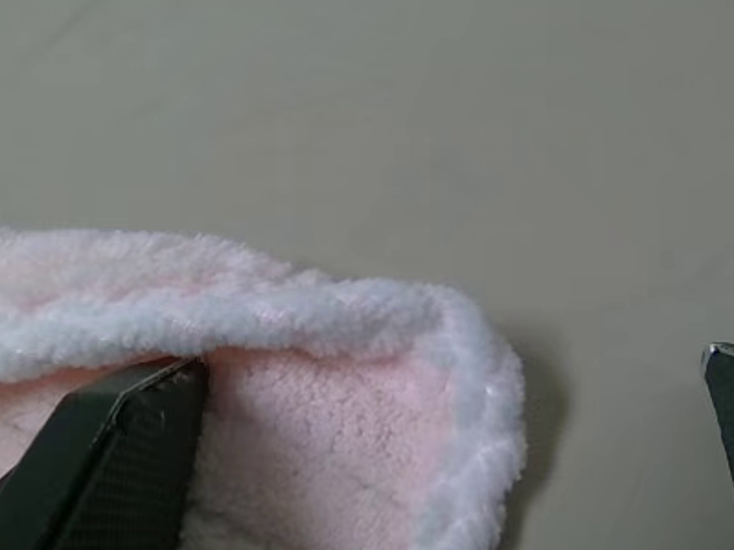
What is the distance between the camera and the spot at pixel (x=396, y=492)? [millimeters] Estimated at 87 mm.
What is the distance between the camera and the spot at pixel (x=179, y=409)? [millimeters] Estimated at 87 mm.
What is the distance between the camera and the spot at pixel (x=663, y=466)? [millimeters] Estimated at 95 mm.
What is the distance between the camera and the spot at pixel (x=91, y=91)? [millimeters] Estimated at 146 mm.
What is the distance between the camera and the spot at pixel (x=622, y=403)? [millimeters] Estimated at 99 mm.
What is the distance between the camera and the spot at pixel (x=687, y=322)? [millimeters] Estimated at 104 mm.
